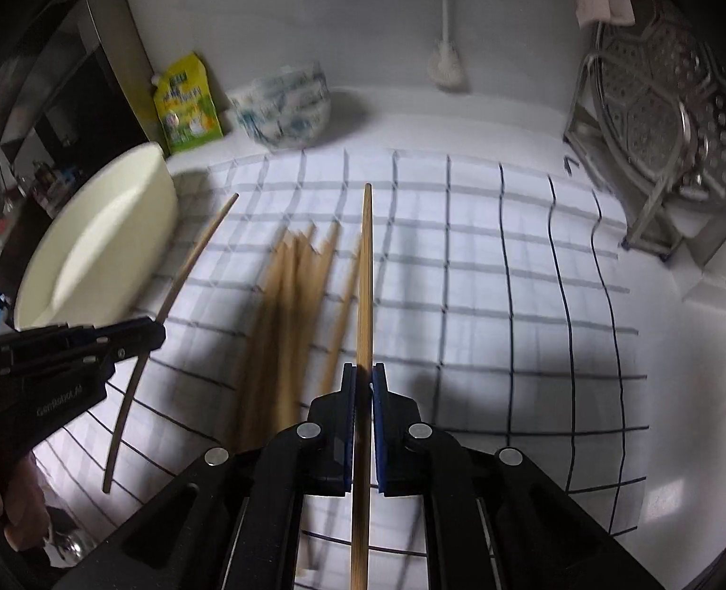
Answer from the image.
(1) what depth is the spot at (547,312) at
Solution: The spot at (547,312) sits 17.6 cm from the camera.
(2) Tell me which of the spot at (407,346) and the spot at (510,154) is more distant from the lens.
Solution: Checking the spot at (407,346) against the spot at (510,154), the farther from the camera turns out to be the spot at (510,154).
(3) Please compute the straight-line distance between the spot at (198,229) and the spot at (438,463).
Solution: The direct distance between the spot at (198,229) and the spot at (438,463) works out to 29.9 cm.
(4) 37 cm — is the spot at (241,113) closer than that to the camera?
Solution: yep
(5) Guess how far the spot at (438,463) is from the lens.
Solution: The estimated depth of the spot at (438,463) from the camera is 6.1 cm.
